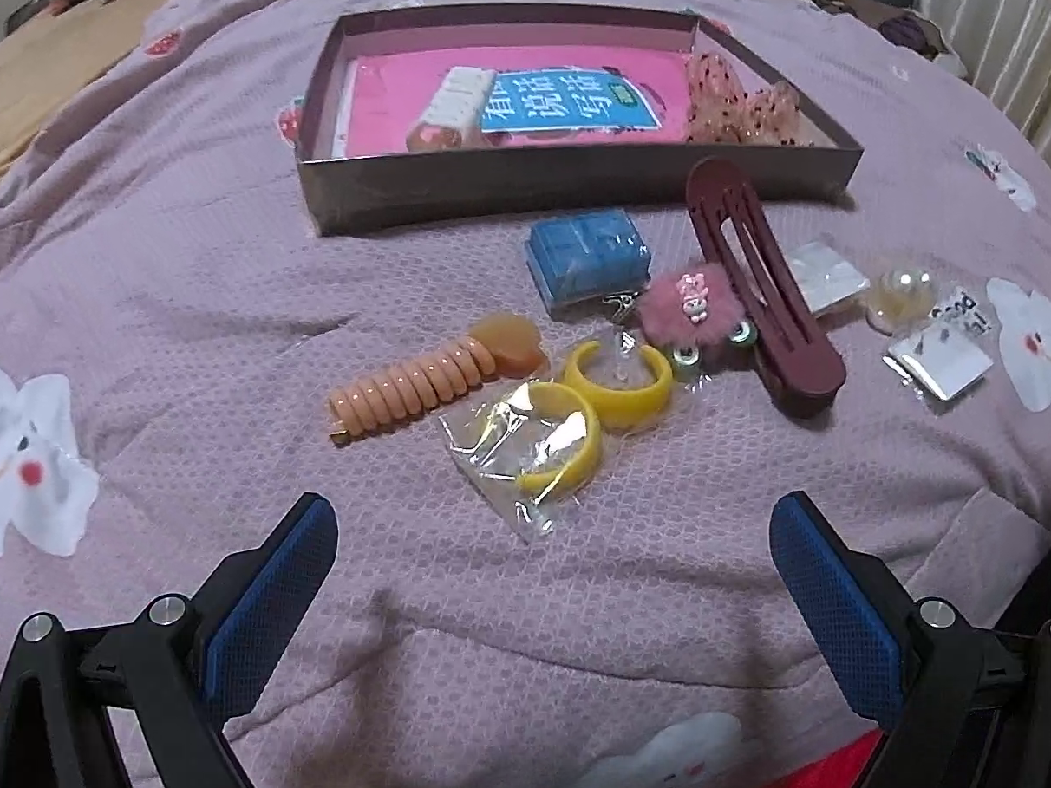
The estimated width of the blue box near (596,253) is 4.6 cm.
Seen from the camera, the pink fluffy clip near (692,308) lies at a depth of 18.6 cm.
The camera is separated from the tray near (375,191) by 21.2 cm.
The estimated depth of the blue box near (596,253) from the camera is 20.4 cm.
